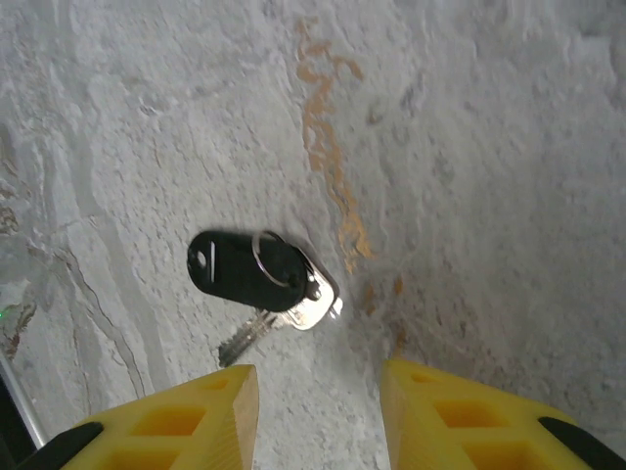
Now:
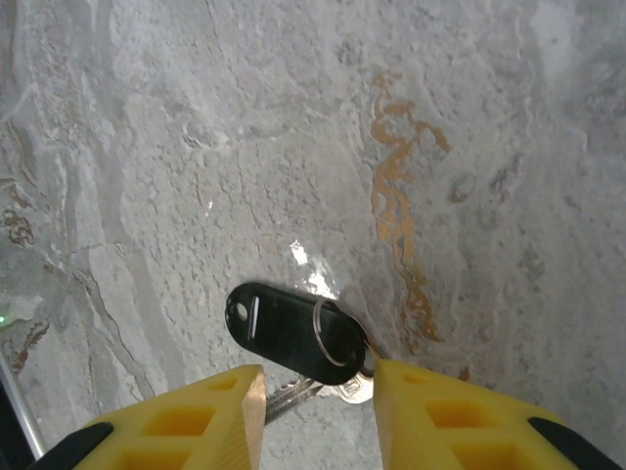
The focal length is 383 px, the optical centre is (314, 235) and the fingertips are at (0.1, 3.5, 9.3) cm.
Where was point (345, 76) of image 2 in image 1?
[271, 28]
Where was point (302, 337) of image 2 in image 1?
[253, 271]
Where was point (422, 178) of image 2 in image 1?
[343, 108]
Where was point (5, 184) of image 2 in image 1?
out of view
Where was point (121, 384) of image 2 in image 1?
[104, 351]
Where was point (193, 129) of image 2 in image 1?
[148, 99]
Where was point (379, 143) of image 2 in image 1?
[304, 83]
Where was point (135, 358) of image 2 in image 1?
[114, 324]
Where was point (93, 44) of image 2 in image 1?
[57, 36]
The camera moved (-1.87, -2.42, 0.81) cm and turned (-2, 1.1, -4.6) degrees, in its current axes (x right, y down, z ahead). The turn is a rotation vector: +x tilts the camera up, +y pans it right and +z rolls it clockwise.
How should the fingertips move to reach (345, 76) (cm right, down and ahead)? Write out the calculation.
Same point in image 1: (271, 28)
Lens distortion: small
Without the rotation = (271, 28) rotated by (2, -1.1, 4.6) degrees = (280, 7)
Shift in y = 7 - 76 = -69 px
Pixels from centre = 7 - 235 = -228 px
Depth = (focal length * move down - pixels from centre * move ahead) / shift = (383 * (-2.42) - (-228) * 0.81) / (-69) = (-926.86 - (-184.68)) / (-69) = -742.18 / (-69) = 10.8 cm
Right of the camera = (x - centre x) * depth / focal length = (345 - 314) * 10.8 / 383 = 0.9 cm
Down from the camera = (y - centre y) * depth / focal length = (76 - 235) * 10.8 / 383 = -4.5 cm
From the fingertips = (right, down, depth) - fingertips = (0.9, -4.5, 10.8) - (0.1, 3.5, 9.3) = (0.8, -8.0, 1.5) cm
Would closing now pinch that exact spot? no
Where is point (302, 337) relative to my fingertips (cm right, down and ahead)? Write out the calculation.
Same point in image 1: (253, 271)
Lens distortion: small
Without the rotation = (253, 271) rotated by (2, -1.1, 4.6) degrees = (243, 252)
Shift in y = 252 - 337 = -85 px
Pixels from centre = 252 - 235 = 17 px
Depth = (focal length * move down - pixels from centre * move ahead) / shift = (383 * (-2.42) - 17 * 0.81) / (-85) = (-926.86 - 13.77) / (-85) = -940.63 / (-85) = 11.1 cm
Right of the camera = (x - centre x) * depth / focal length = (302 - 314) * 11.1 / 383 = -0.3 cm
Down from the camera = (y - centre y) * depth / focal length = (337 - 235) * 11.1 / 383 = 3.0 cm
From the fingertips = (right, down, depth) - fingertips = (-0.3, 3.0, 11.1) - (0.1, 3.5, 9.3) = (-0.4, -0.5, 1.8) cm
Would closing now pinch that exact spot? no
